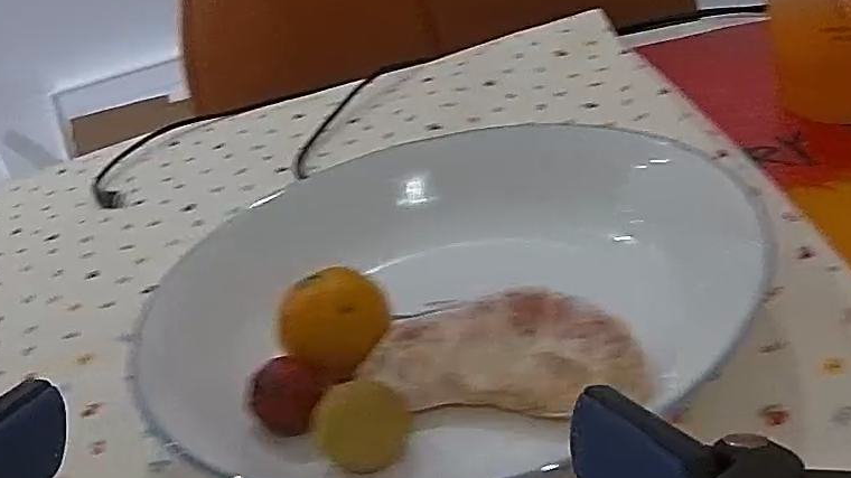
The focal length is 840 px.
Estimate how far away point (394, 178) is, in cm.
34.8
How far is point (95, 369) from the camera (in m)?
0.331
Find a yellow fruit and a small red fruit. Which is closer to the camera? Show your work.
Yellow fruit: pixel (364, 423), depth ≈ 22.7 cm
Small red fruit: pixel (286, 395), depth ≈ 25.0 cm
Compare the depths: 22.7 < 25.0
Answer: yellow fruit
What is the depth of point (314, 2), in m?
0.697
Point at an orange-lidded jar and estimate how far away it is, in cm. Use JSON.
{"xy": [840, 1], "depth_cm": 32.0}
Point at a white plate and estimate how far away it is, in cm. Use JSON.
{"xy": [683, 214], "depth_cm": 26.9}
